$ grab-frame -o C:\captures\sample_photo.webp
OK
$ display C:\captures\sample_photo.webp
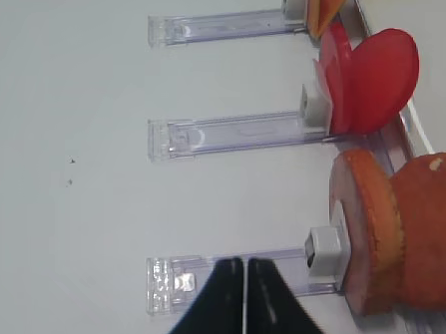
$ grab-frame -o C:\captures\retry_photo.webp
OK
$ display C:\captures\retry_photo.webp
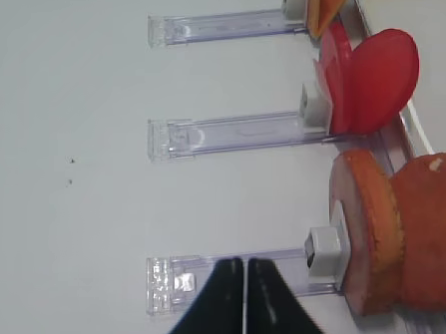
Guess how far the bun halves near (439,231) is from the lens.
0.279 m.
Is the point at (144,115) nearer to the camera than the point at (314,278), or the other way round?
The point at (314,278).
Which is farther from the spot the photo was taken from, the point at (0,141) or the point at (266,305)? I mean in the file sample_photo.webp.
The point at (0,141).
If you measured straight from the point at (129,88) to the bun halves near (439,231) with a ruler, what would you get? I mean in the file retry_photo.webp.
0.290 m.
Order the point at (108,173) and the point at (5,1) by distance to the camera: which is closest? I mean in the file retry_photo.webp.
The point at (108,173).
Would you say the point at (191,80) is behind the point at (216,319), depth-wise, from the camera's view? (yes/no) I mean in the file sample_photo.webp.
Yes.
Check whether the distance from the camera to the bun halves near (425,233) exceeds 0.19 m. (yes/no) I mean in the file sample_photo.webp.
Yes.
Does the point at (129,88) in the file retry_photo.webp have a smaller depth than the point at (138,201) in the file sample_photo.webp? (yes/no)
No.
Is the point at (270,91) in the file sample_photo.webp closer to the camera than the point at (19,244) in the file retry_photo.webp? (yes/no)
No.
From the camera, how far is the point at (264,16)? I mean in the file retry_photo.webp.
0.492 m.
